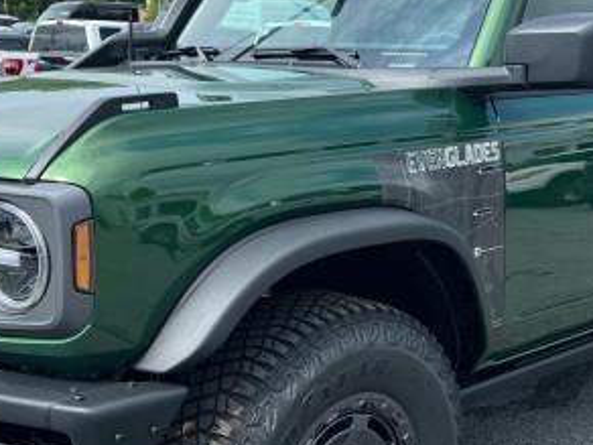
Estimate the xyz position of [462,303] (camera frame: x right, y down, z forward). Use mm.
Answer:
(476, 234, 3014)

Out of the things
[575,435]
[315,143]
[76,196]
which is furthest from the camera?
[575,435]

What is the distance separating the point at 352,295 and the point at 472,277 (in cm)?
36

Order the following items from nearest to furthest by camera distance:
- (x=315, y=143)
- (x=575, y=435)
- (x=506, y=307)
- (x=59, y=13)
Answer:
(x=315, y=143) → (x=506, y=307) → (x=575, y=435) → (x=59, y=13)

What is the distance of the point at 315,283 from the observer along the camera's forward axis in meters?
2.82

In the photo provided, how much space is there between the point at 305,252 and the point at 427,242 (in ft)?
1.70

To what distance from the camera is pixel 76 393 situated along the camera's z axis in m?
2.20

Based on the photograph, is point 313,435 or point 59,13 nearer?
point 313,435

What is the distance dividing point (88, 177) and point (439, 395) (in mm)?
1137

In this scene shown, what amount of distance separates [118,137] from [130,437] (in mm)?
635

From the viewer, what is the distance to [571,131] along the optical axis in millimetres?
3260

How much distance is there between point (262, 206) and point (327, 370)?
417 mm

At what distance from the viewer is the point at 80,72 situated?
3684 mm

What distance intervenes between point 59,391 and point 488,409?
105 inches

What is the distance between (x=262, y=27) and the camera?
366cm

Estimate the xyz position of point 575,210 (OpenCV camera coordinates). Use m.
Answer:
(0.87, -0.04, 3.28)

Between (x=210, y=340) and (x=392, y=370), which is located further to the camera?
(x=392, y=370)

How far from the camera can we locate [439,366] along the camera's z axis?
2.77 meters

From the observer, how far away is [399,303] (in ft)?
9.89

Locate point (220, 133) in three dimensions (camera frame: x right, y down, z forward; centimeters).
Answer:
(-17, -20, 239)

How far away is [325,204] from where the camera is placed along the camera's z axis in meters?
2.55

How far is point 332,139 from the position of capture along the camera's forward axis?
8.53 feet

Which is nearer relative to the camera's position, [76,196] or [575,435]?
[76,196]
